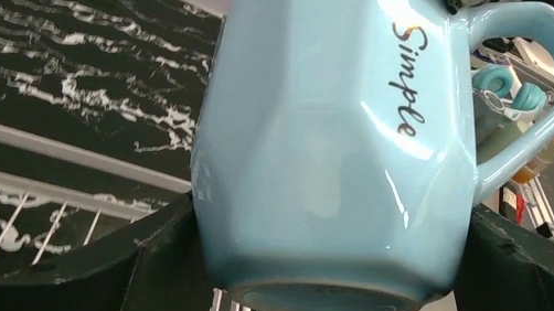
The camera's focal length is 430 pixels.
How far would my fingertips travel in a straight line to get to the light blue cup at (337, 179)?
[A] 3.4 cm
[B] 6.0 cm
B

